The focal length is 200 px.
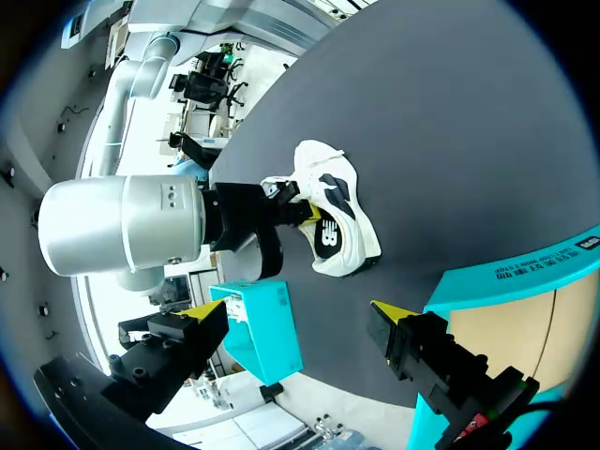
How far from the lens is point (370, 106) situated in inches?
12.44

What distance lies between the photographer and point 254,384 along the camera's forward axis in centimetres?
221.7

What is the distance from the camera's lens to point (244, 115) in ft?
7.882

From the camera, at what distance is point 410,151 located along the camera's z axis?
0.274m

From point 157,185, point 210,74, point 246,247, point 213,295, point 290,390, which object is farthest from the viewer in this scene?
point 210,74

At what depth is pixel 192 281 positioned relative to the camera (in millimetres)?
2819

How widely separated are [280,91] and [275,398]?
362.7cm

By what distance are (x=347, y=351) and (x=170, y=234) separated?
1.425ft

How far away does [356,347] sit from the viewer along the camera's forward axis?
0.372 metres

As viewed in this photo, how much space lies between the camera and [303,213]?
291mm

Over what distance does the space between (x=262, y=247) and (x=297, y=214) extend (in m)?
0.099

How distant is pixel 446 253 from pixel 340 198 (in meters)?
0.199

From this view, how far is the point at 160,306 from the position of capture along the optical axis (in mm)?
2095

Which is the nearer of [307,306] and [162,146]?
[307,306]

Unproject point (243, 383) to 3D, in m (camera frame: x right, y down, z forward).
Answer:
(-0.793, 2.232, 2.146)

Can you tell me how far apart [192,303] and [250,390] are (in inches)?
61.98

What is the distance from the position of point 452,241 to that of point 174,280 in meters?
2.896

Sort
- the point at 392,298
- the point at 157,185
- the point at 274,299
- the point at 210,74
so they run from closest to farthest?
the point at 157,185 < the point at 392,298 < the point at 274,299 < the point at 210,74

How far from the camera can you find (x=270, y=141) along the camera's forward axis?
1.904 feet

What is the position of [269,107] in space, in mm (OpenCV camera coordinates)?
(-97, -418, 579)

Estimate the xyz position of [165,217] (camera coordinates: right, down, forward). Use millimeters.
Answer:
(-114, -11, 143)

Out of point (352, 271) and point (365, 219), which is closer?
point (352, 271)

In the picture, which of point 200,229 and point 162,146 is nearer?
point 200,229
